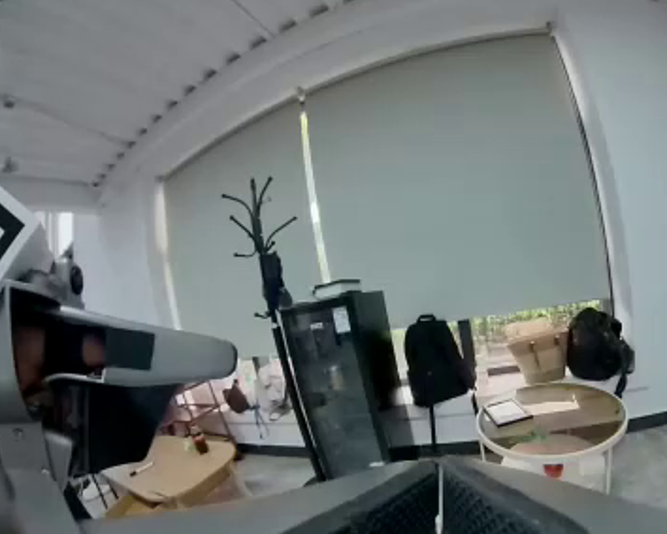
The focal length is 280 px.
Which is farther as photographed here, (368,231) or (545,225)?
(368,231)

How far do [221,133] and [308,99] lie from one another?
88.5 cm

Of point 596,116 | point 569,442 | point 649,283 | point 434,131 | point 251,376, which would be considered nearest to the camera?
point 569,442

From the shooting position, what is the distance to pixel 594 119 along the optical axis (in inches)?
45.01

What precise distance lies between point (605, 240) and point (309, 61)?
8.478 feet

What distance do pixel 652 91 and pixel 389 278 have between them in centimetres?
209.4

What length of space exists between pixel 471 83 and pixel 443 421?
224.3 cm

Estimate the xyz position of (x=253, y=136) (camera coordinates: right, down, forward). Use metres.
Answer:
(-0.731, -1.117, 2.557)

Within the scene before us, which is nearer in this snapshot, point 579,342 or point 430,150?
point 579,342

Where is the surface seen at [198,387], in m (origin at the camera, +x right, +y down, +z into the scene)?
(-1.231, 0.988, 2.440)

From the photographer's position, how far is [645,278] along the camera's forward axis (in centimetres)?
91.5

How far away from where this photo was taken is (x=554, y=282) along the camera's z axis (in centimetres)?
136.2

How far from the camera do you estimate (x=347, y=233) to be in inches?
81.07

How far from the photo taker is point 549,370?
47.47 inches

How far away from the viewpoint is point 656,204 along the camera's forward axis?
892mm

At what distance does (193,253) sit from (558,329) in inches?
122.00

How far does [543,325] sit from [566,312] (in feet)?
0.594

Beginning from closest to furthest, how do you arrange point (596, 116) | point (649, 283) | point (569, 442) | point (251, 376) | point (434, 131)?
point (569, 442), point (649, 283), point (596, 116), point (434, 131), point (251, 376)

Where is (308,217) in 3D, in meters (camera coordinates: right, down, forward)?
(-0.193, -0.362, 2.228)

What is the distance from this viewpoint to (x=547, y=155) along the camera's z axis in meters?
1.413

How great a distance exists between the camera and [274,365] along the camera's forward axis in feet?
7.123

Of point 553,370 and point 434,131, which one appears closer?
point 553,370

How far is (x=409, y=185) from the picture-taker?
72.76 inches
